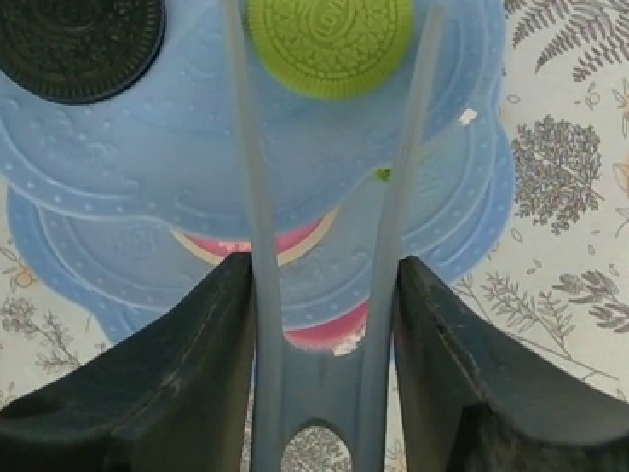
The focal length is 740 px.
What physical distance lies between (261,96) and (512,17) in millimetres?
260

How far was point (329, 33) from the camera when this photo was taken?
0.189 m

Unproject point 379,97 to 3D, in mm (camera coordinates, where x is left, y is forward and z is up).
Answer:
(-17, 190, 36)

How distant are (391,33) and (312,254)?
0.360ft

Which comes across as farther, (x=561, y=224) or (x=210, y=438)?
(x=561, y=224)

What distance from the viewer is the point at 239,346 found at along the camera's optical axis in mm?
118

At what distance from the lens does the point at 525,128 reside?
39.6 cm

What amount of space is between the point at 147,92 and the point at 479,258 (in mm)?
223

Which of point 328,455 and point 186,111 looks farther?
point 328,455

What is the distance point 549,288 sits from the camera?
38.7 cm

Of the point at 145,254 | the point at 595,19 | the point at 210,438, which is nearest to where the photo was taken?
the point at 210,438

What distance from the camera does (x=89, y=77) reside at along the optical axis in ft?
0.605

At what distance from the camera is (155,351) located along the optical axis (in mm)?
93

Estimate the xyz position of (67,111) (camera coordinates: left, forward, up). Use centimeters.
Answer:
(6.3, 18.8, 3.2)

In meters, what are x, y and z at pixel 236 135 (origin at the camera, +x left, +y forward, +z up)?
(0.020, 0.186, 0.026)

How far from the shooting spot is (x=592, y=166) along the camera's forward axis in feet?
1.292

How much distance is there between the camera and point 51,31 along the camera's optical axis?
0.597 ft

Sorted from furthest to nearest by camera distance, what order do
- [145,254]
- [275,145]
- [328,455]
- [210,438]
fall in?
[328,455] → [145,254] → [275,145] → [210,438]

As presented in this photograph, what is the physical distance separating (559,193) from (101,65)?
27.9 centimetres

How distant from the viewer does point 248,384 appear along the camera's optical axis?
12.9 cm

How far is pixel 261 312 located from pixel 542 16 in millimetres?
329

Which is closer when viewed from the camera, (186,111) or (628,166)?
(186,111)

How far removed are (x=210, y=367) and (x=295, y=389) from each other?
4.9 cm
